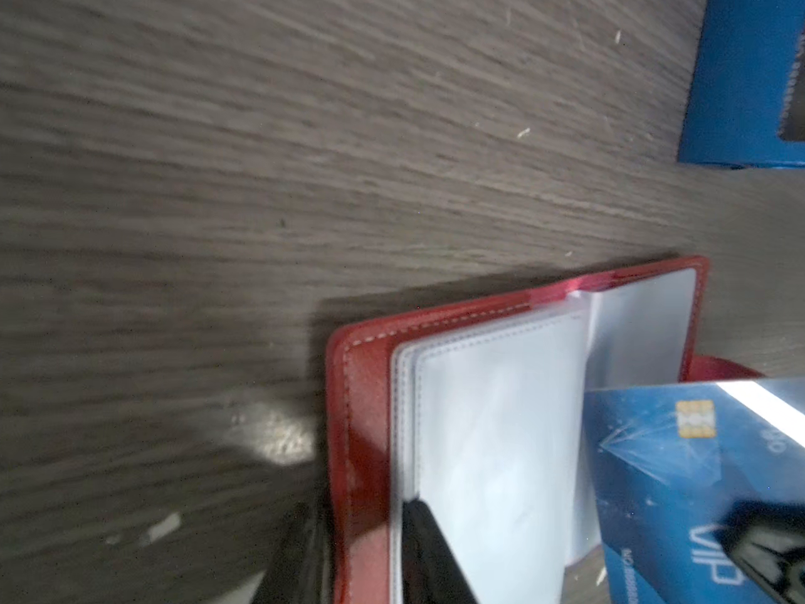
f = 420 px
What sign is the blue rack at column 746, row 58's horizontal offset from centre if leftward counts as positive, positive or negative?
negative
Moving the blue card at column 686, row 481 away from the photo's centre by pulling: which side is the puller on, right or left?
right
